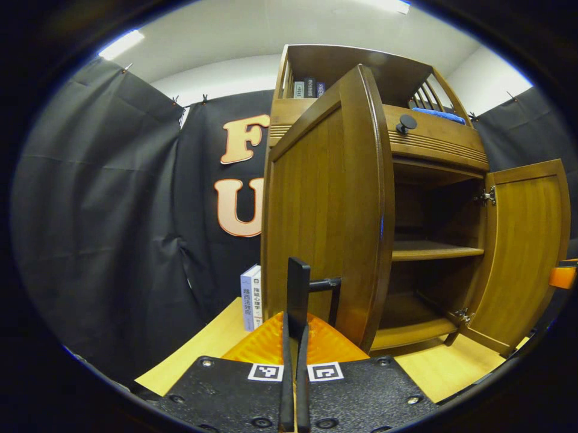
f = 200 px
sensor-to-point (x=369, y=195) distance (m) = 0.12
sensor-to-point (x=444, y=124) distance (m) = 0.31
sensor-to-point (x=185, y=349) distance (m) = 0.37
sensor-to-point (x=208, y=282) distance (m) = 1.01
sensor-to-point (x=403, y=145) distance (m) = 0.33
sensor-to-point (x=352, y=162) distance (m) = 0.14
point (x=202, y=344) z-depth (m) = 0.42
